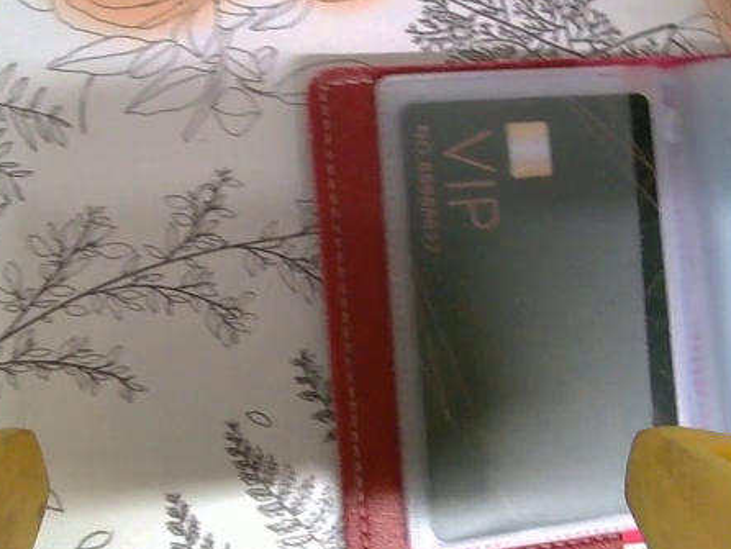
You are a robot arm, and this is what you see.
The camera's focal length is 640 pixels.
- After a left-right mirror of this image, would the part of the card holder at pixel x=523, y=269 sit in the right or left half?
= left
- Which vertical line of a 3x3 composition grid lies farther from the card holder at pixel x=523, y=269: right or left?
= left
